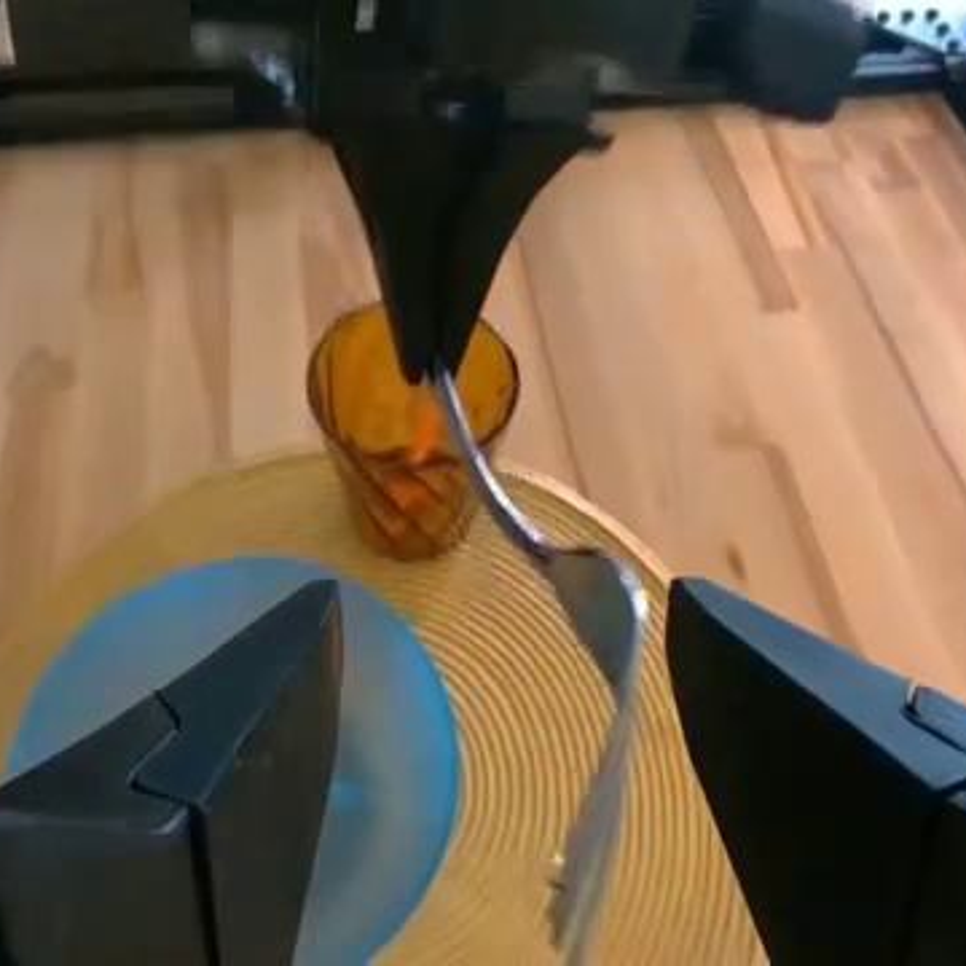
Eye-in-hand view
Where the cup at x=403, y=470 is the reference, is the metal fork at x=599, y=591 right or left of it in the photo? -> right
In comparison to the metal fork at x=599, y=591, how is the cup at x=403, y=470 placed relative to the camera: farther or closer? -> farther
